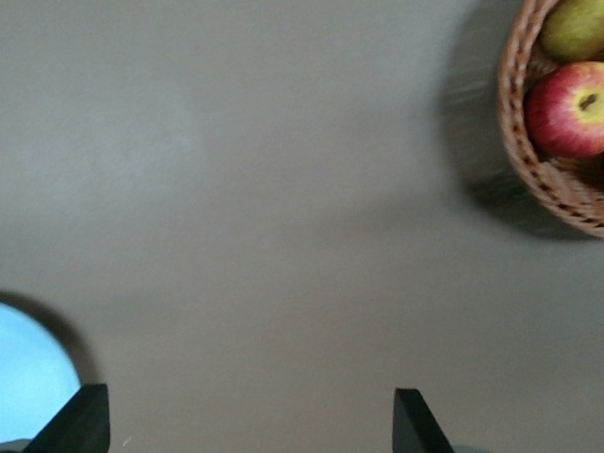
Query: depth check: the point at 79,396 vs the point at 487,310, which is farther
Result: the point at 487,310
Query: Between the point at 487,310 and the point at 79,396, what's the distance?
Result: 407 millimeters
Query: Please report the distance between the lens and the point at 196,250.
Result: 445 millimeters
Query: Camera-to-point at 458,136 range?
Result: 431 millimeters
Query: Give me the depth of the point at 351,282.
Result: 454 millimeters
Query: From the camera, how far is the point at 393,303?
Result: 459 millimeters
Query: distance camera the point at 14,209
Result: 433 millimeters
